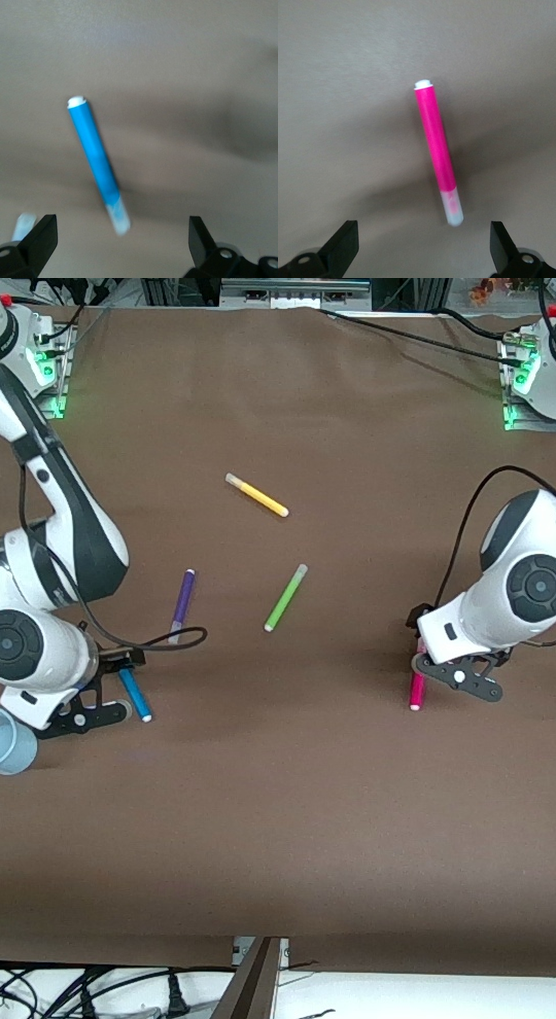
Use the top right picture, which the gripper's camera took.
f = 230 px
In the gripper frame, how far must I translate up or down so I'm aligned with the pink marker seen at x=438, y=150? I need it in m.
0.053 m up
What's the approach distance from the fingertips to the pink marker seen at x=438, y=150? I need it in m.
0.018 m
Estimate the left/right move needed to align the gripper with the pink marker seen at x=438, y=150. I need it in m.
0.010 m right
